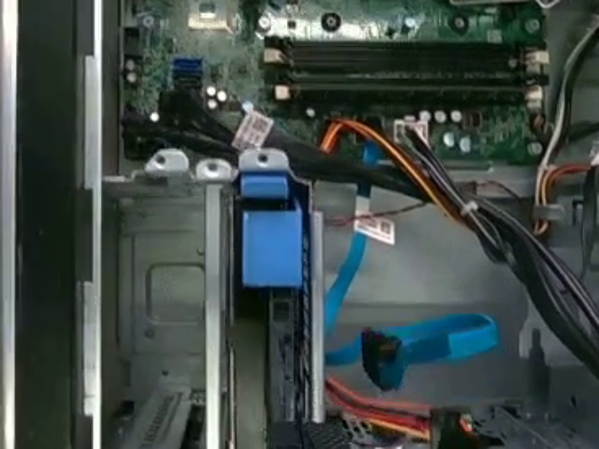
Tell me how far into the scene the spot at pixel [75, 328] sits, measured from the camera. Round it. Looks like 8 inches.
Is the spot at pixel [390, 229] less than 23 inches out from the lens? Yes.
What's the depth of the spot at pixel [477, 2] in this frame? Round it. The camera is 15 inches from the spot at pixel [477, 2].
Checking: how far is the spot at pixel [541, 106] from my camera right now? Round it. The depth is 15 inches.
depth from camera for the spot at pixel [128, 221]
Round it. Its depth is about 15 inches.
